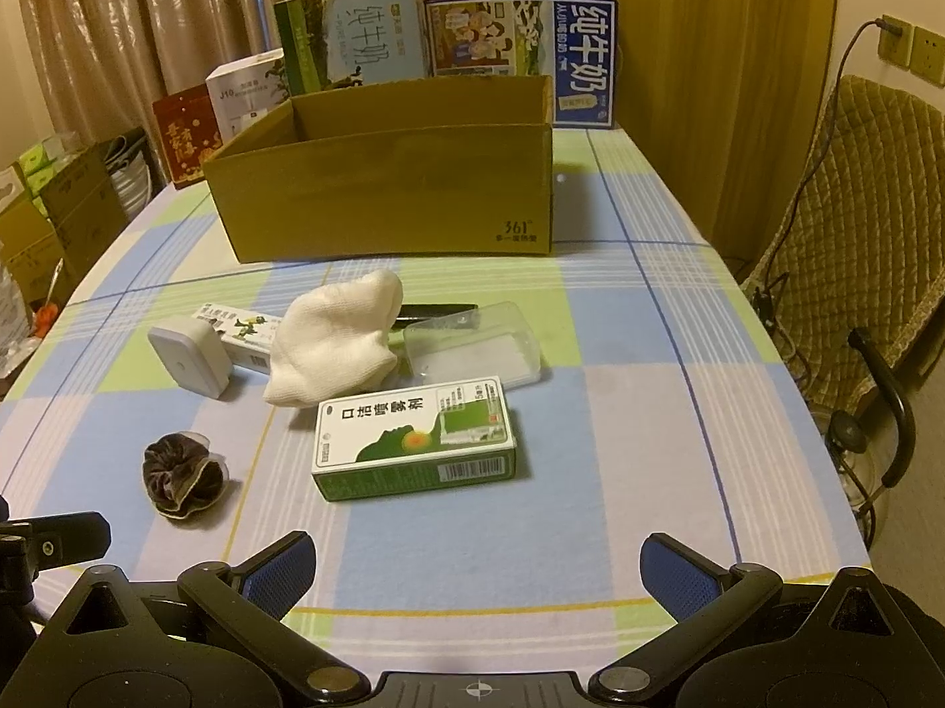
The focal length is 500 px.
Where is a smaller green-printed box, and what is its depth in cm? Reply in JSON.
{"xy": [433, 435], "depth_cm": 28.0}
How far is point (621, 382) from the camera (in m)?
0.340
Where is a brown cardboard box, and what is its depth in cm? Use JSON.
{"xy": [87, 217], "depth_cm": 101.0}
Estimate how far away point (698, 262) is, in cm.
43.6
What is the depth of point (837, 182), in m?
0.626
